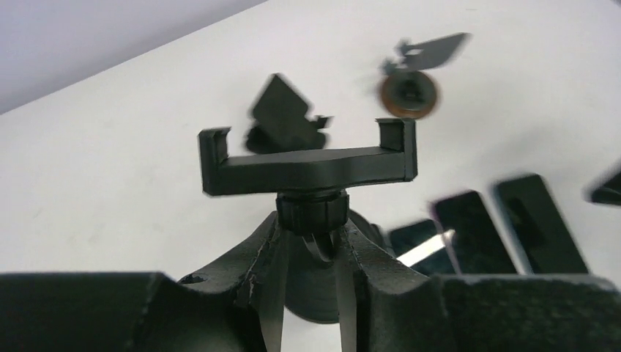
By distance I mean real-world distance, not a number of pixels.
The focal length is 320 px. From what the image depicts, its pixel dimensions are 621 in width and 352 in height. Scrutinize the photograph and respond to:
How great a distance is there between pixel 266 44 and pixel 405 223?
39.3 centimetres

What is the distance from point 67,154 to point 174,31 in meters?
0.294

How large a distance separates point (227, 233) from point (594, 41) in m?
0.658

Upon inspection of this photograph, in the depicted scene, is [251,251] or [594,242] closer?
[251,251]

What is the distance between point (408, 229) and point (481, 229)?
95 mm

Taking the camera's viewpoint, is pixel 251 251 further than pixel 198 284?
Yes

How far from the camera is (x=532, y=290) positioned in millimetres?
33

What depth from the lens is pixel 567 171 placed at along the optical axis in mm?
437

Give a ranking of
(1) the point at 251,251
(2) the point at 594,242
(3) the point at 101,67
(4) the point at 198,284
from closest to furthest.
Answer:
(4) the point at 198,284 < (1) the point at 251,251 < (2) the point at 594,242 < (3) the point at 101,67

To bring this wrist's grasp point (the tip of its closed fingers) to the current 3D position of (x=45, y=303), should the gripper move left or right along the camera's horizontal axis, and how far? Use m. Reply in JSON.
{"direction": "left", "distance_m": 0.026}

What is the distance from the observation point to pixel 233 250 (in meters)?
0.095

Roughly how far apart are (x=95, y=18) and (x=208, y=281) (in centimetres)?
64.8

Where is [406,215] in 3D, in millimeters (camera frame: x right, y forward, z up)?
(125, 434, -50)

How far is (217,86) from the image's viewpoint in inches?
21.45

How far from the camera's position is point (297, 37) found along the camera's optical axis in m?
0.571

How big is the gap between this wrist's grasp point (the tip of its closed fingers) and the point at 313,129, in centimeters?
28.6

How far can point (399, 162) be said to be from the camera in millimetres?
117

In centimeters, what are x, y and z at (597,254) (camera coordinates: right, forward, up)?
(35.6, 39.5, -9.4)

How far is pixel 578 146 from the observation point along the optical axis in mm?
450

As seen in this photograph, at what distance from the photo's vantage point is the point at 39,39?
20.29 inches

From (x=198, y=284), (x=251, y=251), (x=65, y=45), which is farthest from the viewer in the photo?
(x=65, y=45)

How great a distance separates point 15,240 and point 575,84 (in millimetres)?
889

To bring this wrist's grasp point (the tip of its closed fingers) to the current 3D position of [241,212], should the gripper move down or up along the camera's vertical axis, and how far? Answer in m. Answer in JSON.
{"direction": "down", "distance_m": 0.029}

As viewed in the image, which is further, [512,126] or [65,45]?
[65,45]

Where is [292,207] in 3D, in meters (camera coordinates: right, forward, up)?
(-0.008, 0.119, -0.011)

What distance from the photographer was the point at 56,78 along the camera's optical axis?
22.60 inches

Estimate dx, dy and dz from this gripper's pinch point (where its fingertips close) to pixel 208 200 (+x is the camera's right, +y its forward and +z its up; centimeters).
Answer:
(-15.6, 31.9, -1.3)
